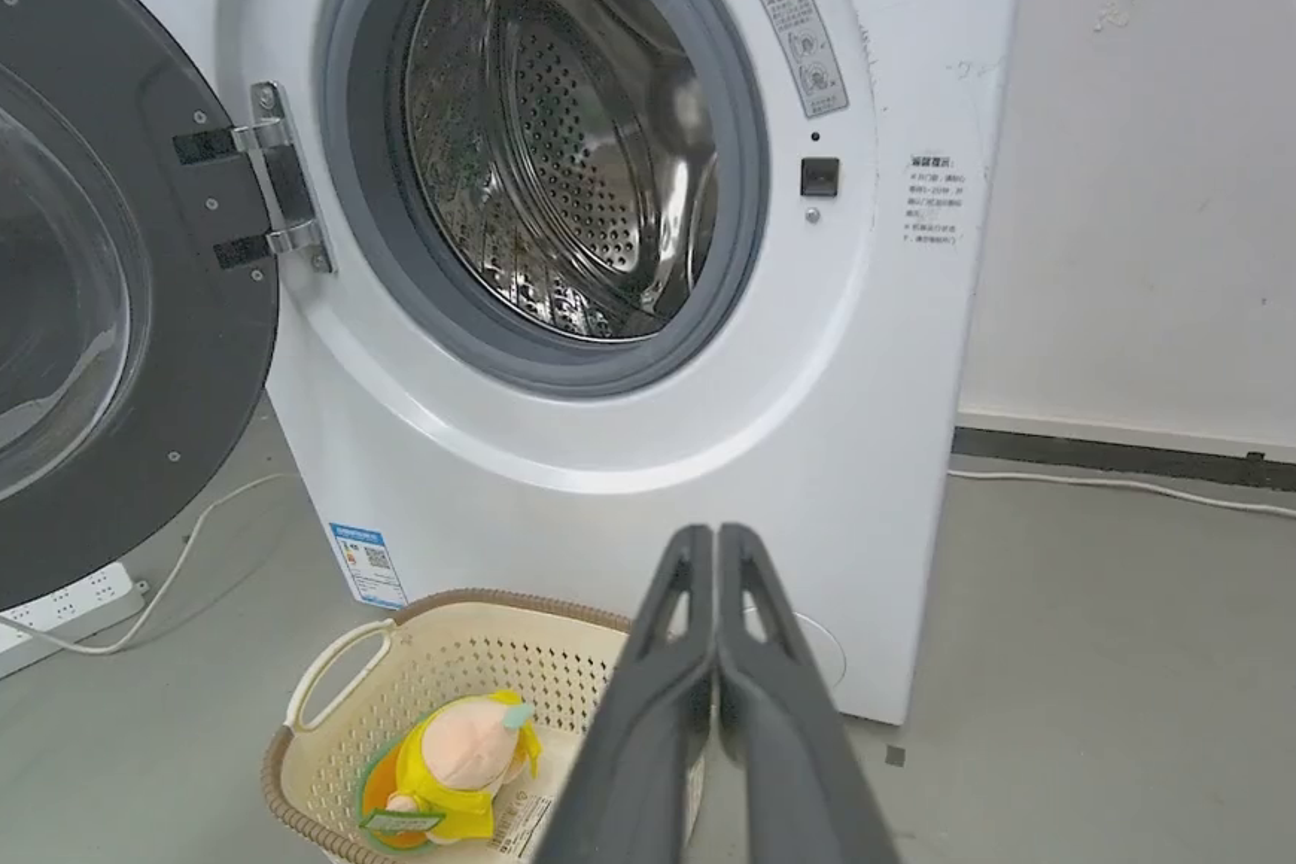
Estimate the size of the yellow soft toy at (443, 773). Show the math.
Physical size ≈ 14.5 cm
Edges: (363, 788), (540, 755)
Apparent size = √((540 - 363)² + (788 - 755)²) = 180 px
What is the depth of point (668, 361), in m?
0.54
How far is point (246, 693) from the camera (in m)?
0.77
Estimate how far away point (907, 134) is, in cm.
39.2
